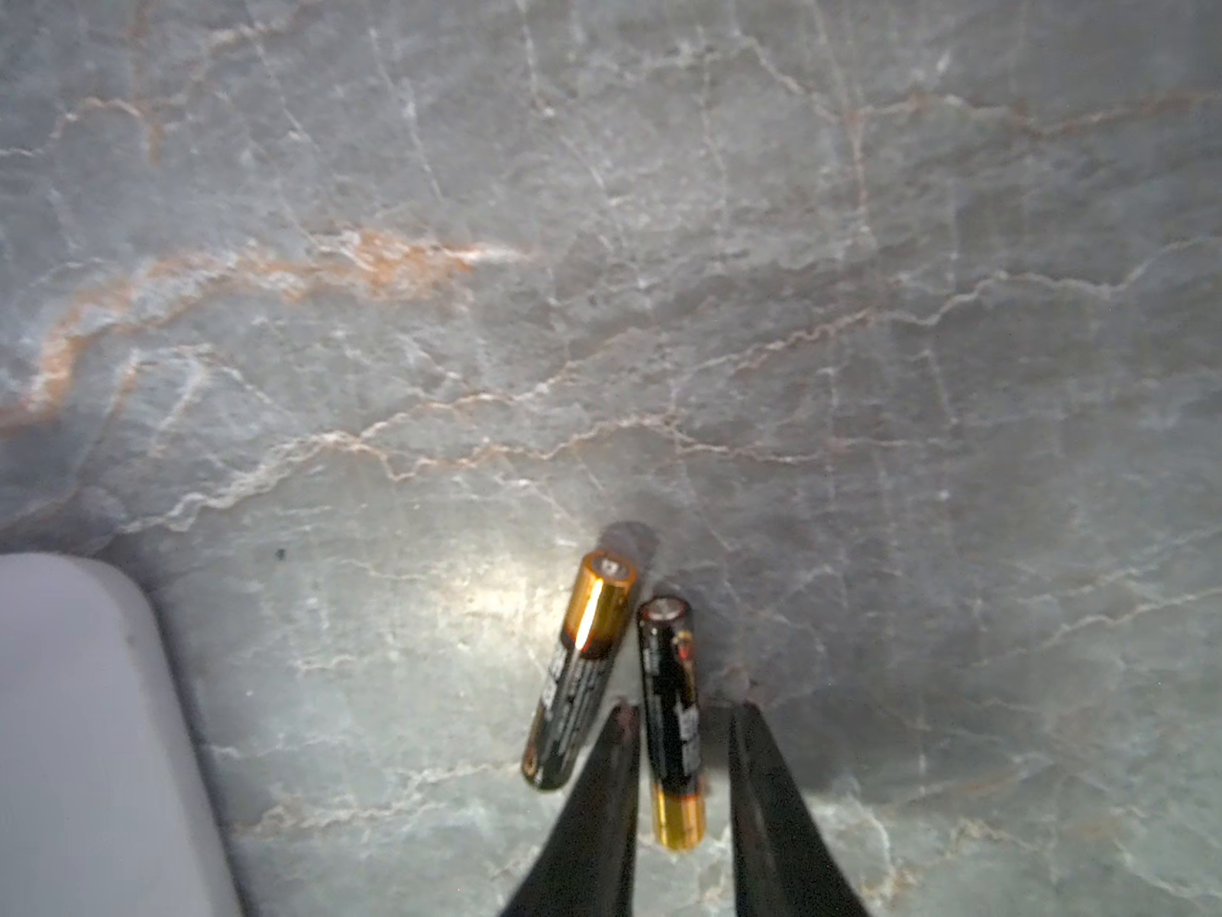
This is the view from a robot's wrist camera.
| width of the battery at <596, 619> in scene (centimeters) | 1.1 |
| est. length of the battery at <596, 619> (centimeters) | 4.4 |
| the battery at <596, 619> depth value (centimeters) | 9.0 |
